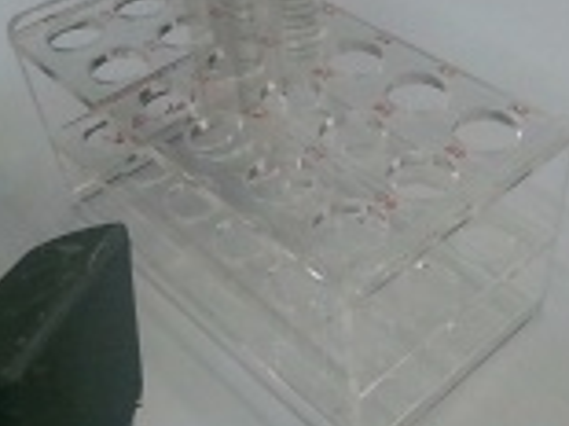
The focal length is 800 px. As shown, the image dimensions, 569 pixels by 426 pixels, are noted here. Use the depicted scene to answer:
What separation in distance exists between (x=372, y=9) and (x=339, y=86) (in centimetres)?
17.0

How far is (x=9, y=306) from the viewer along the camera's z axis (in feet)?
0.275

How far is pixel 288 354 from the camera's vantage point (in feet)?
0.746

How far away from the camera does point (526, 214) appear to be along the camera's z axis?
26.8cm

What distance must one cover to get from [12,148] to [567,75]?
227mm

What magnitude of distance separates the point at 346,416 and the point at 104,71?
120 millimetres

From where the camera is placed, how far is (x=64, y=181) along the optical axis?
307 mm

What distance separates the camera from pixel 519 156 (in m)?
0.189

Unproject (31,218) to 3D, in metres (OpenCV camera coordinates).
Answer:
(-0.091, 0.003, 0.297)

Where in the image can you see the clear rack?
[335,211]

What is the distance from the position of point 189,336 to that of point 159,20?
0.098 m

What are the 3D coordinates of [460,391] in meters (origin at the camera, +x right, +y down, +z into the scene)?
(0.051, 0.051, 0.224)

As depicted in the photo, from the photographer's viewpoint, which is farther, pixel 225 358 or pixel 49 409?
pixel 225 358

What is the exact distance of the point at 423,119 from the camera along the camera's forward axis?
8.05 inches

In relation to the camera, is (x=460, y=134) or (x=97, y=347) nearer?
(x=97, y=347)

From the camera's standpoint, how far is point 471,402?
0.725 feet

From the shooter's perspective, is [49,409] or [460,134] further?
[460,134]

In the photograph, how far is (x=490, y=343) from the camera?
0.232m
